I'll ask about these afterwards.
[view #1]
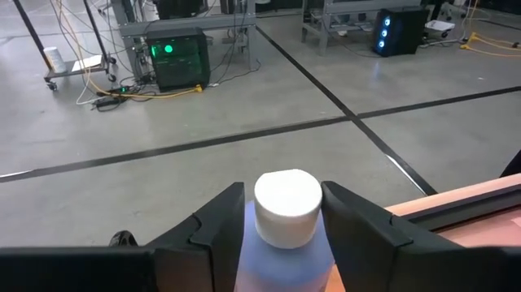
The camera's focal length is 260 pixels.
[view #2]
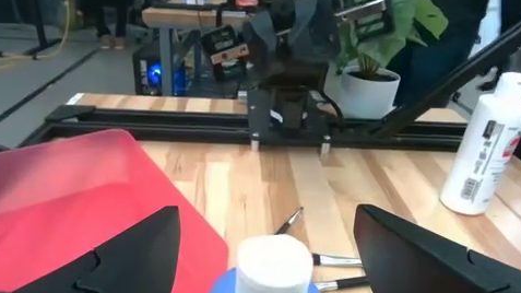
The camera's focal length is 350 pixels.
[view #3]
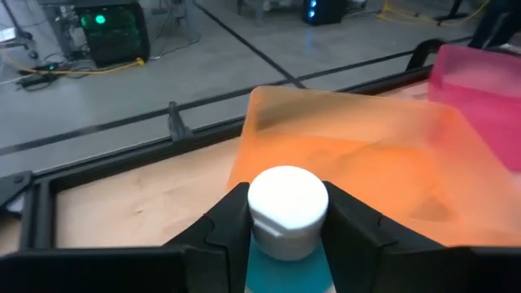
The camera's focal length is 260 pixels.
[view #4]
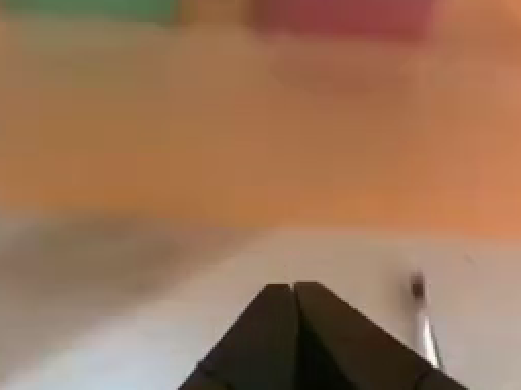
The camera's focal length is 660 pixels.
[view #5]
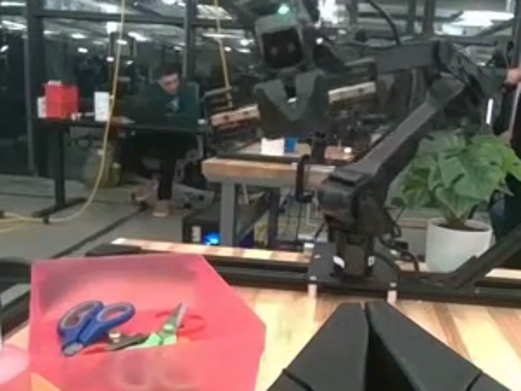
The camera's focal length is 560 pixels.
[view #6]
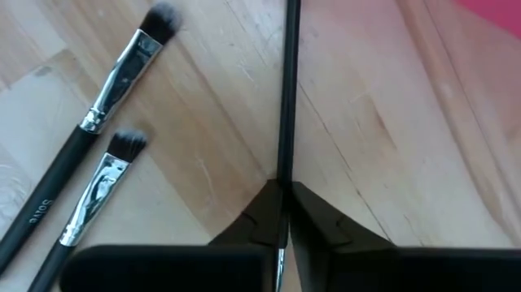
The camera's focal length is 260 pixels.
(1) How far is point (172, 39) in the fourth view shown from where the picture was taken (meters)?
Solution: Maybe 0.18 m.
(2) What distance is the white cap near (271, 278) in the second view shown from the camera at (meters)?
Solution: That's 0.12 m.
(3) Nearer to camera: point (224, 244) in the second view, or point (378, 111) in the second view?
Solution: Point (224, 244) in the second view.
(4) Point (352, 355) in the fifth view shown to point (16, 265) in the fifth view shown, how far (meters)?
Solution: It comes to 0.69 m.
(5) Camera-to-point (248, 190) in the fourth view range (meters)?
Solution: It's roughly 0.16 m from the lens.
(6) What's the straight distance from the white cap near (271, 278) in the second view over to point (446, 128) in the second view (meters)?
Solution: It's about 0.58 m.
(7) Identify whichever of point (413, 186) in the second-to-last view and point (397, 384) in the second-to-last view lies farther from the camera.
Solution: The farther one is point (413, 186) in the second-to-last view.
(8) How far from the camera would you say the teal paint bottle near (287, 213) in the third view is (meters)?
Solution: Somewhere near 0.08 m.
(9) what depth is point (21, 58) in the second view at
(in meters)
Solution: I'd say 3.60 m.
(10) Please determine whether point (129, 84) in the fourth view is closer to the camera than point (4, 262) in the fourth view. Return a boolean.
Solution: false
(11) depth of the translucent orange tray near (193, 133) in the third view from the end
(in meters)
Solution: 0.16 m, roughly.
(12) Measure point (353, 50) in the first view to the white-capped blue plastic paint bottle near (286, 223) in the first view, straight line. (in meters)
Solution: It comes to 3.74 m.
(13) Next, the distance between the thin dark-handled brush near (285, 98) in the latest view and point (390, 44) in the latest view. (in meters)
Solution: Roughly 0.05 m in a straight line.
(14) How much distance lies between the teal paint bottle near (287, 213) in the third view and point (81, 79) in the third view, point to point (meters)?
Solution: roughly 2.65 m
